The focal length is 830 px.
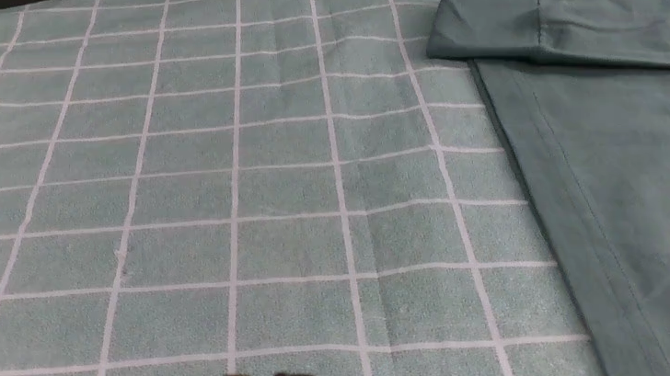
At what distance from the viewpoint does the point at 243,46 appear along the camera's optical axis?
19.50 inches

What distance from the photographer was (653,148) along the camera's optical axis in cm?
39.5

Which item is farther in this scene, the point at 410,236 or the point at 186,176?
the point at 186,176

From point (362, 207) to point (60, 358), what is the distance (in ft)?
0.471

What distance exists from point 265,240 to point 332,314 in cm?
5.3

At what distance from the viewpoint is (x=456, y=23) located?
47.9 centimetres

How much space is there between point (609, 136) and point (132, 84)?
0.251m

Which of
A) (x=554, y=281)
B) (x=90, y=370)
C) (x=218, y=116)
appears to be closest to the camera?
(x=90, y=370)

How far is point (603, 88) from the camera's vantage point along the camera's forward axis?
1.439ft

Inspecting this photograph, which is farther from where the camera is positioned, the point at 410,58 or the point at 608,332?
the point at 410,58

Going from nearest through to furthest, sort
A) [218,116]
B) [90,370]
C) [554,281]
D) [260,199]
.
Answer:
1. [90,370]
2. [554,281]
3. [260,199]
4. [218,116]

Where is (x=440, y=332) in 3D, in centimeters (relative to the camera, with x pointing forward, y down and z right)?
(30.7, 5.3, 3.8)

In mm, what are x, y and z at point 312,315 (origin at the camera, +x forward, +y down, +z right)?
(315, 49, -8)

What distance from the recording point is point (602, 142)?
1.312 ft

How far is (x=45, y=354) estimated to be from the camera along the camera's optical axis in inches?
11.87

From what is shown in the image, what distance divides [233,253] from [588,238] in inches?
5.65

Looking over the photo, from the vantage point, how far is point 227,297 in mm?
324

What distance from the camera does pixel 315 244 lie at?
348mm

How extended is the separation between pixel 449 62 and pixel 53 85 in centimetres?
22.4

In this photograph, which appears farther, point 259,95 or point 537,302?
point 259,95

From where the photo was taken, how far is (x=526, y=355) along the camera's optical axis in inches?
11.73

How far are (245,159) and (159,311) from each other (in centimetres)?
10.7

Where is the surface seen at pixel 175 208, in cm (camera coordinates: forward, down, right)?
(37.1, 0.9, -7.2)
